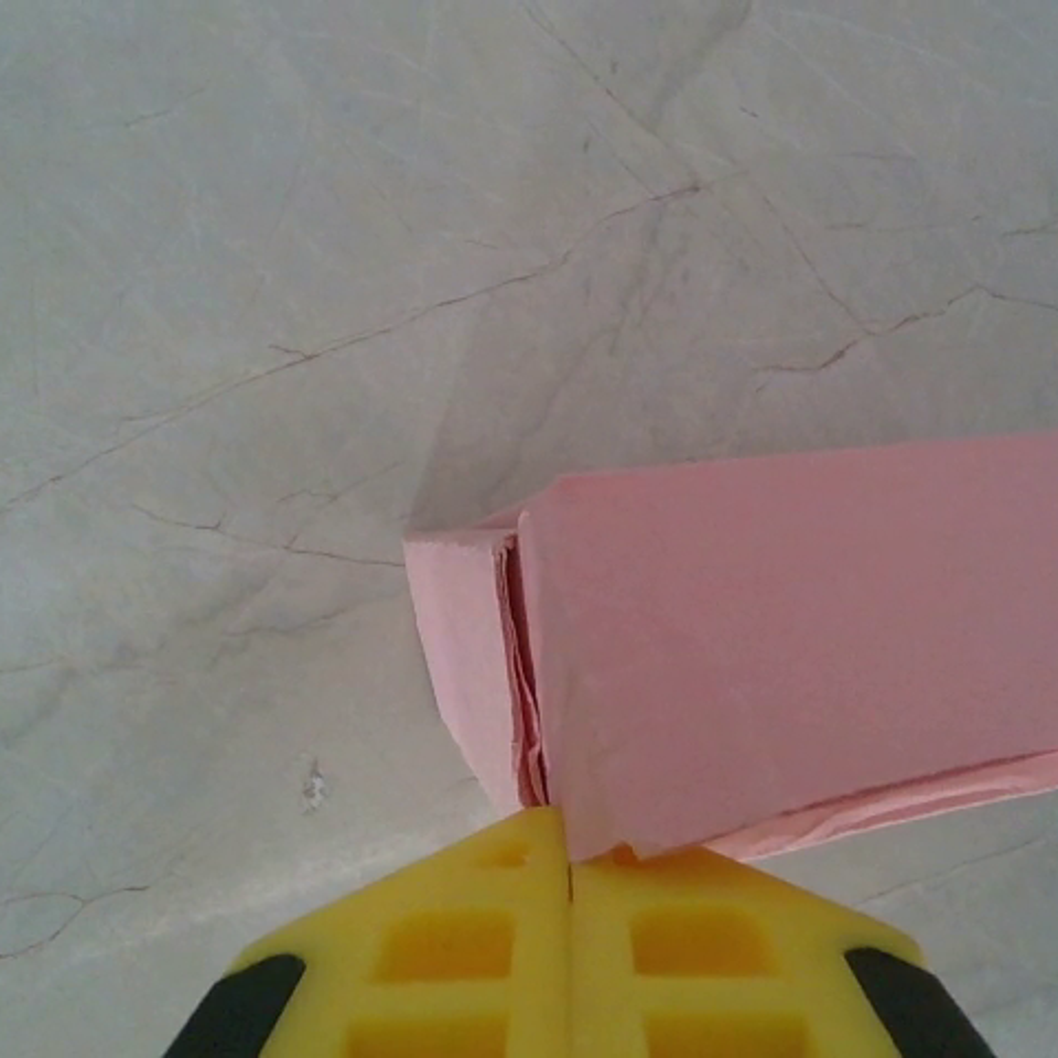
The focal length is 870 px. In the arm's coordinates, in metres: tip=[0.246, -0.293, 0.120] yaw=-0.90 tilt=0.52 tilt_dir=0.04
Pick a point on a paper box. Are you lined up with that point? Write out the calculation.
Paper box: at (743, 655)
Spot straight below the gripper: (423, 682)
Gap right in the picture: about 0.012 m
Gap up in the picture: about 0.023 m
Picture right, in the arm's axes = (cos(yaw), sin(yaw)) = (cos(-0.90), sin(-0.90)) = (0.622, -0.783)
Picture up, in the arm's axes = (-sin(yaw), cos(yaw)) = (0.783, 0.622)
Move = gap right * picture right + gap up * picture up = 0.012 * (0.622, -0.783) + 0.023 * (0.783, 0.622) = (0.025, 0.005) m
Target = tip + move = (0.246, -0.293) + (0.025, 0.005) = (0.271, -0.288) m
Length of the move = sqrt(0.025^2 + 0.005^2) = 0.025 m
Lined up (within 0.02 m)? 0.025 >= 0.02, so no
